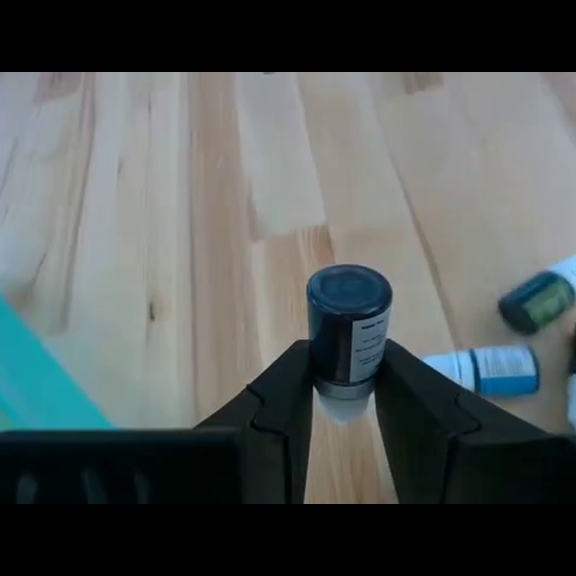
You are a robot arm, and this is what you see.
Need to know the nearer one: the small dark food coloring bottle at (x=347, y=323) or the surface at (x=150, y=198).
small dark food coloring bottle at (x=347, y=323)
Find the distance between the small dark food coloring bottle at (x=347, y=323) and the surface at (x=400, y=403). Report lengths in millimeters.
20
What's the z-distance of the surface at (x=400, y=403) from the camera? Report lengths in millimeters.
80
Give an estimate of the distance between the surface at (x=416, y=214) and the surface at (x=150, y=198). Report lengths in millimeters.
163
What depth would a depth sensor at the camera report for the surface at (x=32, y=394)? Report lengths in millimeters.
157
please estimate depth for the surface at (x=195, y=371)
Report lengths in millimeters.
193
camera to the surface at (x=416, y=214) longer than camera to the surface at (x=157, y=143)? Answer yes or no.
no
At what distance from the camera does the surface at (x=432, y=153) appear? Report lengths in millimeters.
211
